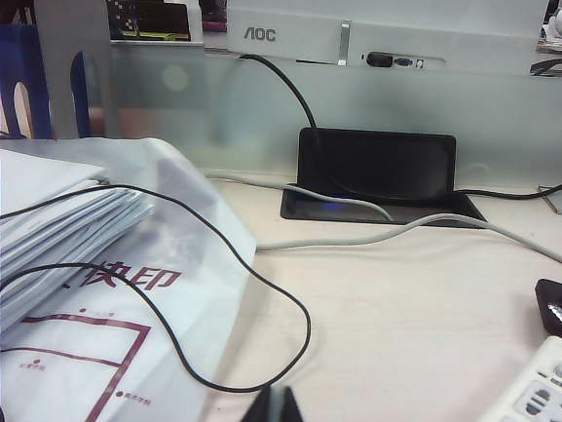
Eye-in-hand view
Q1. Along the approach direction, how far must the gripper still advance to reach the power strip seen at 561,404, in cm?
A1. 11.7 cm

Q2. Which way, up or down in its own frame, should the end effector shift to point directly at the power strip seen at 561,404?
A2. down

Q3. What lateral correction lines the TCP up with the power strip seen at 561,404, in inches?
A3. right: 6.1 in

